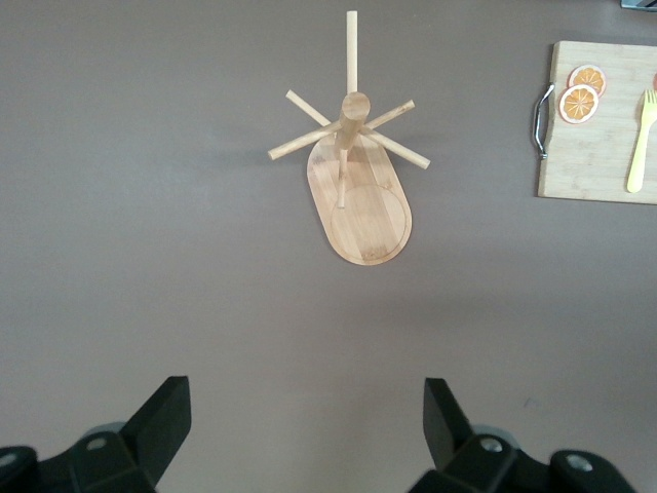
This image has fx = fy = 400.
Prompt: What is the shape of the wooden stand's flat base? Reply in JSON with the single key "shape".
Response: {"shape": "elongated oval"}

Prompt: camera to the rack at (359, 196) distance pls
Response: ~24.7 inches.

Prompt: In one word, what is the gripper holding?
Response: Nothing

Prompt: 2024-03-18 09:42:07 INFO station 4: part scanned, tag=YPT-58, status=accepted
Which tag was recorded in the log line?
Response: The tag is YPT-58.

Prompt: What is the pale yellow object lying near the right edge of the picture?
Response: It is a fork.

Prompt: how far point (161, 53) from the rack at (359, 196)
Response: ~14.7 inches.

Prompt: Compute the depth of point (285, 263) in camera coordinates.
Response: ~25.4 inches.

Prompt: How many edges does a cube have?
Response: Twelve edges

